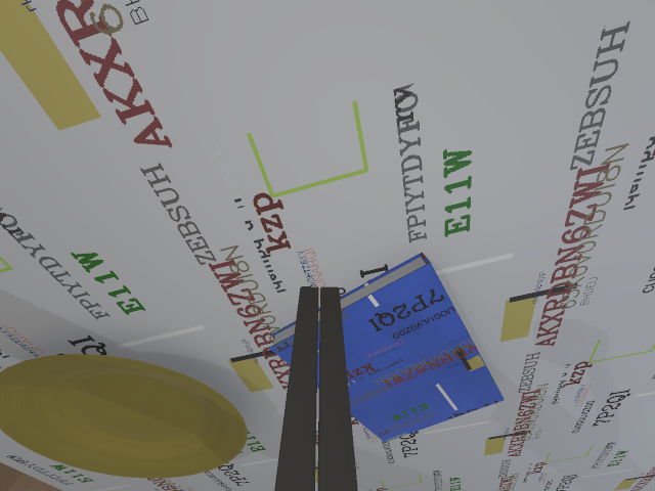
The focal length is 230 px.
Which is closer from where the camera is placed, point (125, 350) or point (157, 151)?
point (157, 151)

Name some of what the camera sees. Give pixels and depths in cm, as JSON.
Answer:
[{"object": "plate", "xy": [119, 416], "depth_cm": 21.5}, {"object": "book", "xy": [405, 353], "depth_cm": 17.5}]

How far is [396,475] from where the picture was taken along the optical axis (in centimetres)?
31.5

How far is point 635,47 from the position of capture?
0.104 m

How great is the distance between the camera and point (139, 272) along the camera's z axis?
14.8 cm

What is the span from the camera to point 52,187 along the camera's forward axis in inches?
4.77

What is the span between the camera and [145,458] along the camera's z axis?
0.240m

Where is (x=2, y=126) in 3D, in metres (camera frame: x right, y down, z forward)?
(-0.152, -0.056, 0.107)

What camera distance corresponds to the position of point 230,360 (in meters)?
0.191

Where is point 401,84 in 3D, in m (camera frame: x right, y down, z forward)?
(0.034, -0.075, 0.106)

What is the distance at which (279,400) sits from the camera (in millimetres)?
220

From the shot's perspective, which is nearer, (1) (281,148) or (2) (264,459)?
(1) (281,148)

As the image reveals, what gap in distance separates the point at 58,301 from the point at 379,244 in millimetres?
218

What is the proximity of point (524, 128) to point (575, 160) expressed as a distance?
3.9cm

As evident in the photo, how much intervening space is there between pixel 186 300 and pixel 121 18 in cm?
14.6

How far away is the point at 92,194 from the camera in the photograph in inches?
4.87

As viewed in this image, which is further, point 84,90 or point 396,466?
point 396,466

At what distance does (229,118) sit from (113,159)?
64mm
